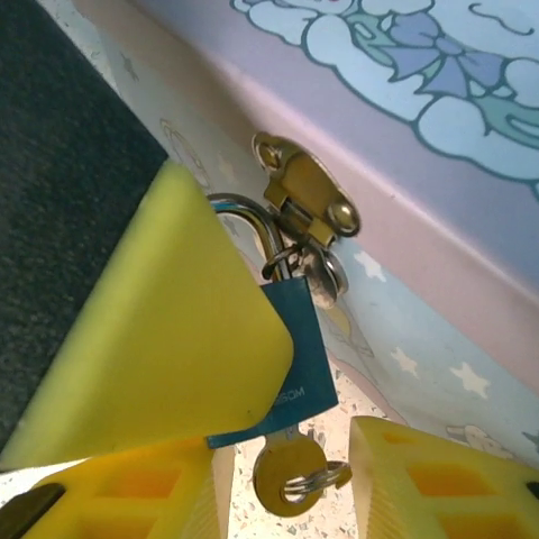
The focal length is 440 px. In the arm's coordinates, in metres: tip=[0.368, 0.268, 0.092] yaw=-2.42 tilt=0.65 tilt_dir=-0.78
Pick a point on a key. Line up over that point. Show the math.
Key: pixel (290, 473)
Where the gripper would land: (291, 437)
Gap right in the image: about 0.000 m
Gap up in the image: about -0.004 m
Image right, in the arm's axes = (cos(yaw), sin(yaw)) = (cos(-2.42), sin(-2.42)) = (-0.751, -0.661)
Image up, in the arm's axes = (-sin(yaw), cos(yaw)) = (0.661, -0.751)
Move = gap right * image right + gap up * image up = 0.000 * (-0.751, -0.661) + (-0.004) * (0.661, -0.751) = (-0.003, 0.003) m
Goal = tip + move = (0.368, 0.268) + (-0.003, 0.003) = (0.365, 0.271) m
Length of the move = sqrt((-0.003)^2 + 0.003^2) = 0.004 m
Lined up already (within 0.02 m)? 0.004 < 0.02, so yes
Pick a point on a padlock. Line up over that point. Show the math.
Padlock: pixel (303, 365)
Where the gripper would land: (291, 437)
Gap right in the image: about 0.003 m
Gap up in the image: about 0.016 m
Image right, in the arm's axes = (cos(yaw), sin(yaw)) = (cos(-2.42), sin(-2.42)) = (-0.751, -0.661)
Image up, in the arm's axes = (-sin(yaw), cos(yaw)) = (0.661, -0.751)
Move = gap right * image right + gap up * image up = 0.003 * (-0.751, -0.661) + 0.016 * (0.661, -0.751) = (0.008, -0.014) m
Goal = tip + move = (0.368, 0.268) + (0.008, -0.014) = (0.376, 0.254) m
Length of the move = sqrt(0.008^2 + (-0.014)^2) = 0.016 m
Lined up already (within 0.02 m)? 0.016 < 0.02, so yes
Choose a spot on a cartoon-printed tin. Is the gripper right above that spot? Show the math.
Cartoon-printed tin: pixel (462, 134)
Where the gripper would land: (291, 437)
Gap right in the image: about 0.023 m
Gap up in the image: about 0.043 m
Image right, in the arm's axes = (cos(yaw), sin(yaw)) = (cos(-2.42), sin(-2.42)) = (-0.751, -0.661)
Image up, in the arm's axes = (-sin(yaw), cos(yaw)) = (0.661, -0.751)
Move = gap right * image right + gap up * image up = 0.023 * (-0.751, -0.661) + 0.043 * (0.661, -0.751) = (0.011, -0.047) m
Goal = tip + move = (0.368, 0.268) + (0.011, -0.047) = (0.379, 0.221) m
Length of the move = sqrt(0.011^2 + (-0.047)^2) = 0.048 m
Lined up (within 0.02 m)? 0.048 >= 0.02, so no
